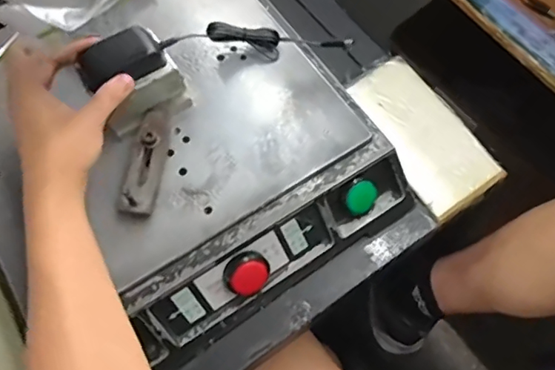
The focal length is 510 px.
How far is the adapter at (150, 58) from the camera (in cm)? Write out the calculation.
Opposite edges: (84, 85), (352, 39)
True span ≈ 28.2 cm
Span in pixels = √((352 − 84)² + (85 − 39)²) = 272 px
Distance from the camera = focal length × true span ÷ span in pixels = 510 × 28.2 ÷ 272 = 52.9 cm
